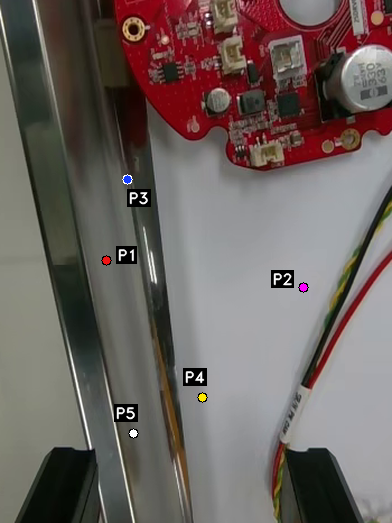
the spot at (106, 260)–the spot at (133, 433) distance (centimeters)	5.7
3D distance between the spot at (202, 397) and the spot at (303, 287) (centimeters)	5.5
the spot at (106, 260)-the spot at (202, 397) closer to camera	spot at (106, 260)
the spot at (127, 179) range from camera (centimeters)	13.7
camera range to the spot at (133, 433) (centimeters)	14.2
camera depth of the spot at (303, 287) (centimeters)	14.9
